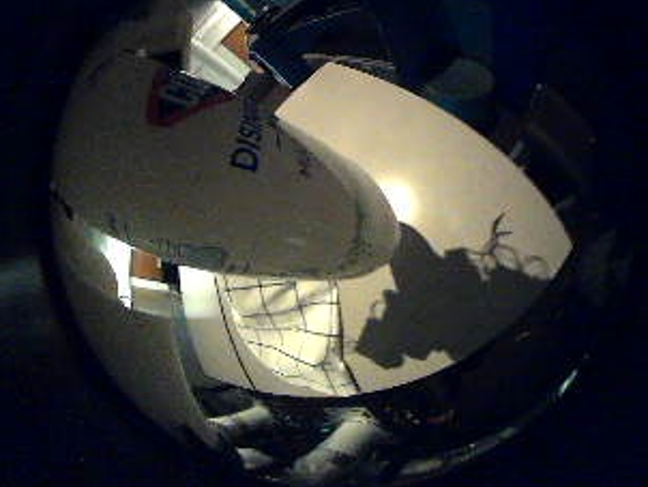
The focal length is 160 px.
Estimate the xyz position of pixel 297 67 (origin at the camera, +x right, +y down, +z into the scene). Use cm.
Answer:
(-50.5, -246.4, 144.2)

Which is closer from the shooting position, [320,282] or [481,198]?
[481,198]

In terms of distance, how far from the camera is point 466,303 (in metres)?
0.165

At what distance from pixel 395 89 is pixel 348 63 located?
1170mm

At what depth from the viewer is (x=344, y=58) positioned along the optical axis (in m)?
0.718

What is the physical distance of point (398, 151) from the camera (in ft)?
0.727

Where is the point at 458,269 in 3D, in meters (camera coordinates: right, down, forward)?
(0.171, 0.045, 0.174)

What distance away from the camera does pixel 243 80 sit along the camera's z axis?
294.4cm

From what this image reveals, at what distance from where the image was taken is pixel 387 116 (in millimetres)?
230

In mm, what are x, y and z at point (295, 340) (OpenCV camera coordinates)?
(-57, 186, 296)

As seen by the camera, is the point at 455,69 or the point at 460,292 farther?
the point at 455,69

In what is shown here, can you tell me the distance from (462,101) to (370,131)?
77.3 centimetres

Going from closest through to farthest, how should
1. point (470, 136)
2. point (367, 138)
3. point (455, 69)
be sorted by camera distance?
point (470, 136)
point (367, 138)
point (455, 69)

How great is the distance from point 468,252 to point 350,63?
146.8cm

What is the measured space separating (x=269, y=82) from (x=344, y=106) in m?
4.415

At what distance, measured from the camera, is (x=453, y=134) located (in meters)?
0.163

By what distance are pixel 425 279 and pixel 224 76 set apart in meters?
5.859

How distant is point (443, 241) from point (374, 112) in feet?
0.911

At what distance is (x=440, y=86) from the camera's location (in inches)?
18.07

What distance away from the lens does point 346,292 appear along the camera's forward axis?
0.269m

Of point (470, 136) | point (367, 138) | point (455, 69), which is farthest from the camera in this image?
point (455, 69)

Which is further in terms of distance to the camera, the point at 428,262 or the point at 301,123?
the point at 301,123

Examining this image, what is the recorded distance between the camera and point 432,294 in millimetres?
193
